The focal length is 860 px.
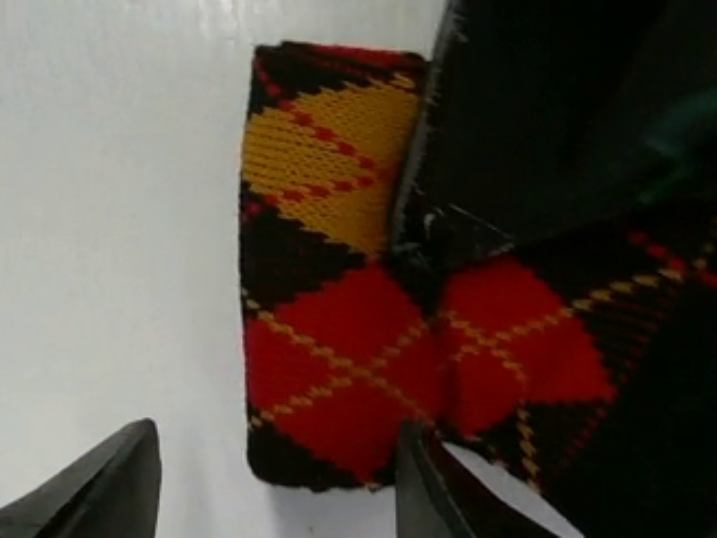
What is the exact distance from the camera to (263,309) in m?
0.155

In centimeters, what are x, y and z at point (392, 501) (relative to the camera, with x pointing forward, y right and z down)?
(18.6, 0.7, 5.1)

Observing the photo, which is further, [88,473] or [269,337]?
[269,337]

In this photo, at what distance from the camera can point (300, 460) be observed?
6.22 inches

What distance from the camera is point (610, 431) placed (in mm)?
167

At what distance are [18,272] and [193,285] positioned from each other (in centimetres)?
4.1

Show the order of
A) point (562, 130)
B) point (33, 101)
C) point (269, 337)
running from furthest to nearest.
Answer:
1. point (33, 101)
2. point (269, 337)
3. point (562, 130)

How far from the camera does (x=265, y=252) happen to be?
0.508ft

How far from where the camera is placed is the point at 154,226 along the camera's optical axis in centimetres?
18.2

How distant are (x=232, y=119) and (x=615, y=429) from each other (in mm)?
97

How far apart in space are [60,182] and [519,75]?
107 millimetres

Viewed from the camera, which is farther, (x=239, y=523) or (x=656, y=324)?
(x=239, y=523)

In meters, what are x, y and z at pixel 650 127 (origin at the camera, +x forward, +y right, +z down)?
(0.123, 0.040, -0.019)

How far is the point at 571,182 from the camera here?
135mm

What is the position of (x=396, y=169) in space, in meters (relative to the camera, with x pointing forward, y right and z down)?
(0.155, 0.006, -0.017)

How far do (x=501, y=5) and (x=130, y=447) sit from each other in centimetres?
8.2

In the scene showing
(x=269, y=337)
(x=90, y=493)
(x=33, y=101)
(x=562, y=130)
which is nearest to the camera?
(x=90, y=493)

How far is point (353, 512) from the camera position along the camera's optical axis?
0.187 meters

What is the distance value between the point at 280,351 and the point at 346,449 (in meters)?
0.022

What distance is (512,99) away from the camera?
0.125 m

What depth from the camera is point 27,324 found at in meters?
0.190

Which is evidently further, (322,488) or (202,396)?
(202,396)

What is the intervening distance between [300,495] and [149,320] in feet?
0.168
